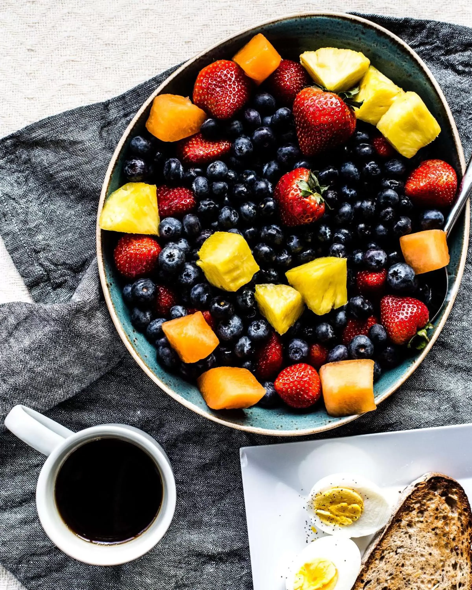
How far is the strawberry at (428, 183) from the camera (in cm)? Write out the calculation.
Opposite edges: (405, 183), (457, 183)
True span: about 3.4 cm
Apparent span = 457 - 405 = 52 px
Focal length: about 1030 px
Distance = focal length * true span / apparent span = 1030 * 3.4 / 52 = 67.3 cm
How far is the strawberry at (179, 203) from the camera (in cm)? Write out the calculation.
Opposite edges: (157, 201), (196, 201)
True span: about 2.6 cm
Apparent span = 196 - 157 = 39 px
Distance = focal length * true span / apparent span = 1030 * 2.6 / 39 = 68.7 cm
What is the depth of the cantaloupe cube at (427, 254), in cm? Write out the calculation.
Opposite edges: (403, 255), (447, 244)
True span: about 2.9 cm
Apparent span = sqrt((447 - 403)^2 + (255 - 244)^2) = 45 px
Distance = focal length * true span / apparent span = 1030 * 2.9 / 45 = 66.4 cm
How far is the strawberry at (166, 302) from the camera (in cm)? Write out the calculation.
Opposite edges: (164, 285), (164, 316)
True span: about 2.1 cm
Apparent span = 316 - 285 = 31 px
Distance = focal length * true span / apparent span = 1030 * 2.1 / 31 = 69.8 cm
